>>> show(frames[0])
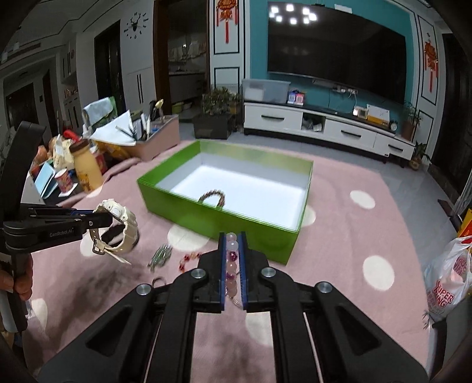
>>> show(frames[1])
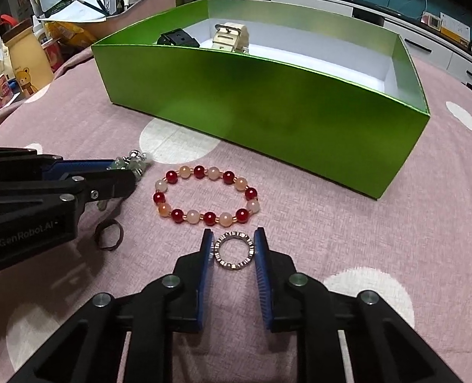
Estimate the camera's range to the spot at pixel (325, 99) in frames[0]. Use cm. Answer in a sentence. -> In camera coordinates, the spot at pixel (325, 99) in frames[0] has a depth of 167 centimeters.
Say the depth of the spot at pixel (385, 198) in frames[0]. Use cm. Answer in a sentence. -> The distance between the lens and the spot at pixel (385, 198) in frames[0] is 35 centimeters.
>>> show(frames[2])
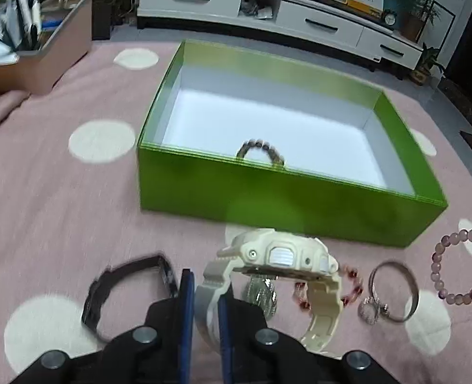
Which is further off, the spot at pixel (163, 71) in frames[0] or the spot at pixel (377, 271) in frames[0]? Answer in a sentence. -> Of the two, the spot at pixel (163, 71) in frames[0] and the spot at pixel (377, 271) in frames[0], the farther is the spot at pixel (163, 71) in frames[0].
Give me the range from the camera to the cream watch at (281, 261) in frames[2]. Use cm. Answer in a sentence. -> From where the picture was taken, the cream watch at (281, 261) in frames[2] is about 11 centimeters away.
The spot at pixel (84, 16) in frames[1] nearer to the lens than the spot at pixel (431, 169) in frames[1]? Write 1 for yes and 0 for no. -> 0
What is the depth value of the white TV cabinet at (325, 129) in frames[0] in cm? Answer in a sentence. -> The white TV cabinet at (325, 129) in frames[0] is at a depth of 159 centimeters.
